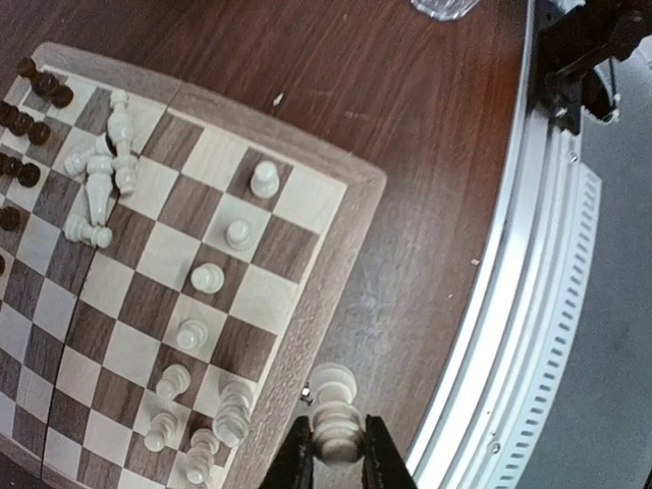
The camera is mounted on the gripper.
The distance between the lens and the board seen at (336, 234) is 19.6 cm.
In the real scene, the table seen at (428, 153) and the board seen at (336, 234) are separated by 10.3 cm, point to point.
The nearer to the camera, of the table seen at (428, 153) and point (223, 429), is point (223, 429).
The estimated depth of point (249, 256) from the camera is 18.5 cm.
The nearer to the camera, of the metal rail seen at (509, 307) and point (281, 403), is point (281, 403).
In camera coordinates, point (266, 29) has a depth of 22.2 cm.
